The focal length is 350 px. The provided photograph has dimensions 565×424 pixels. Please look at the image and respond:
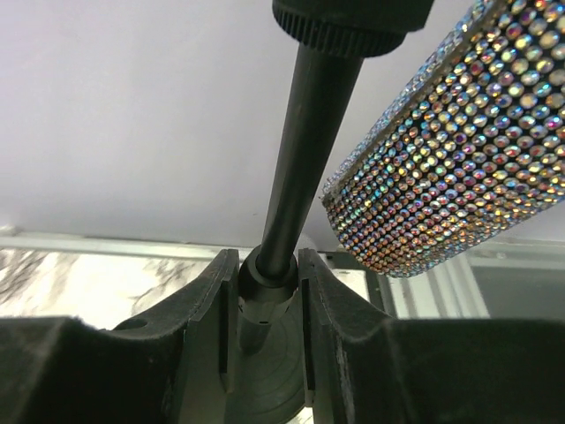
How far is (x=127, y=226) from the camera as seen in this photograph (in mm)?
314

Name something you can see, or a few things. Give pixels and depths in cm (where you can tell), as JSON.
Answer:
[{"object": "rhinestone microphone", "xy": [450, 150]}, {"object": "stand pole", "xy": [296, 150], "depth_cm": 8.2}]

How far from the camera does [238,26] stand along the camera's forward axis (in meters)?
0.191

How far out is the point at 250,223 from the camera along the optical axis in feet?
1.071

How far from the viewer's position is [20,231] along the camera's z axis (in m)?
0.292

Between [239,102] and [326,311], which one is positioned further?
[239,102]

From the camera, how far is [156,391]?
5.5cm

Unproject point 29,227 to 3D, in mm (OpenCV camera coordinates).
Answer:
(-222, 12, 298)

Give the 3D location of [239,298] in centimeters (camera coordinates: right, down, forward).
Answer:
(-1.7, 3.2, 13.3)

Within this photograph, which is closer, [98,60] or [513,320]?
[513,320]

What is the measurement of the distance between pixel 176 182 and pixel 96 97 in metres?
0.085

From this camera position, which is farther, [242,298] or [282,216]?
[242,298]

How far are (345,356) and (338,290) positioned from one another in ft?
0.169

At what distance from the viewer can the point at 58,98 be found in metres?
0.216

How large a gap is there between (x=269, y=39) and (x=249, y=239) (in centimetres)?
19.1

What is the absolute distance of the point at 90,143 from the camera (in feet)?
0.803

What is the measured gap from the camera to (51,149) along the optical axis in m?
0.247

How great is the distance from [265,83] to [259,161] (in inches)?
2.59
